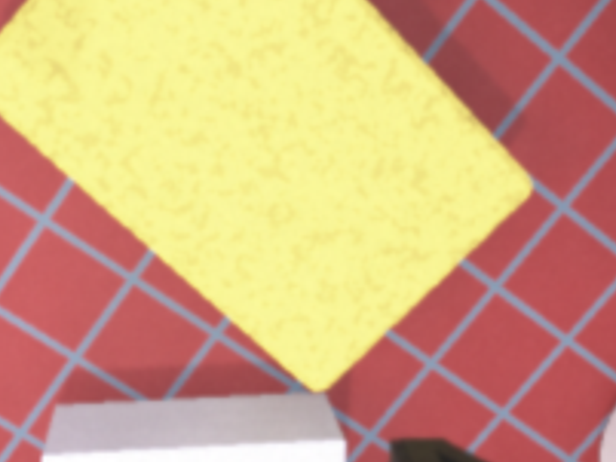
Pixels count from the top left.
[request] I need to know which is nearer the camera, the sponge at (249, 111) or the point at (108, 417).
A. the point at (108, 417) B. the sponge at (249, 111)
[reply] B. the sponge at (249, 111)
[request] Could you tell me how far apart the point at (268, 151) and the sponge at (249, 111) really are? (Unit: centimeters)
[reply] 0.9 centimeters.
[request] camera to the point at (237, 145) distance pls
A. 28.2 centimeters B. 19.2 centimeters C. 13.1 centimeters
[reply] B. 19.2 centimeters
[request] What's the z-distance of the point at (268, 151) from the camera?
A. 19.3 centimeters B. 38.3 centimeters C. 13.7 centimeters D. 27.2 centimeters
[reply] A. 19.3 centimeters
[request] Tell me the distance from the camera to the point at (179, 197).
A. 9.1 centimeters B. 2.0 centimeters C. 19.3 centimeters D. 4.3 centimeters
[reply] C. 19.3 centimeters
